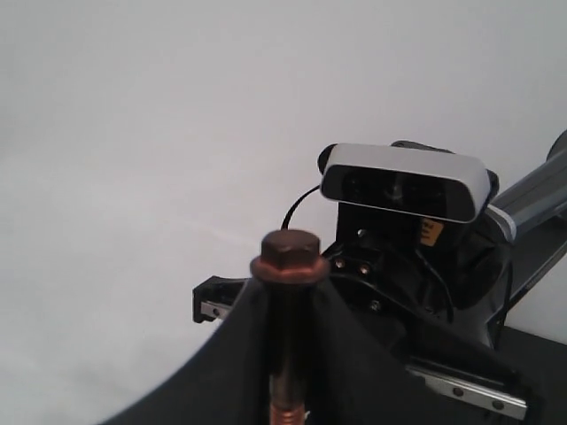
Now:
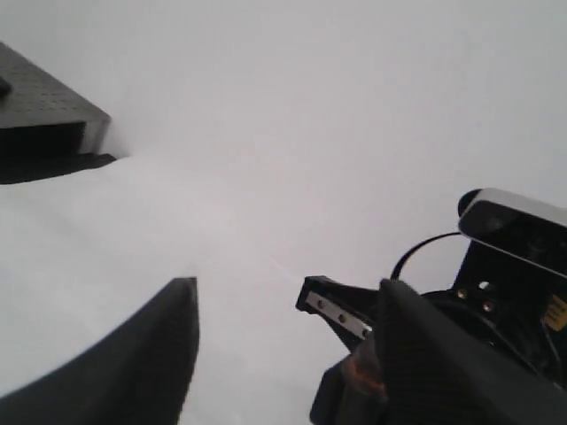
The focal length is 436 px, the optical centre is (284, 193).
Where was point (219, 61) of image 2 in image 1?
[36, 24]
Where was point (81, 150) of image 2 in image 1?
out of view
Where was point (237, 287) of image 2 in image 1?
[142, 262]
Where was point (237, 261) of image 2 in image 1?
[135, 236]
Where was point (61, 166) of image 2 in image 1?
out of view
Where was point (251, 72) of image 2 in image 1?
[77, 27]
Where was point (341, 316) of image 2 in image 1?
moved
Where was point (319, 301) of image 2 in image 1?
moved
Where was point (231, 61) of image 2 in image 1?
[50, 20]
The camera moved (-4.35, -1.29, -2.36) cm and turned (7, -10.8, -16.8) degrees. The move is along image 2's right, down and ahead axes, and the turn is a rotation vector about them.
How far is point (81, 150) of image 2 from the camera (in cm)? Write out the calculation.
Same point in image 1: out of view, so can't triangulate
Estimated depth ≈ 75.3 cm
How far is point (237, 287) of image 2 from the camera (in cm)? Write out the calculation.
Same point in image 1: (142, 262)
Lens distortion: small
With the camera's turn undone = (142, 262) rotated by (-7, 10.8, 16.8) degrees = (205, 281)
Parallax in x = 205 - 237 = -32 px
Pixels from centre = 205 - 284 = -79 px
Depth = (focal length · move right - pixels from centre · move ahead) / parallax = (436 · (-4.35) - (-79) · (-2.36)) / (-32) = (-1896.6 - 186.44) / (-32) = -2083.04 / (-32) = 65.1 cm
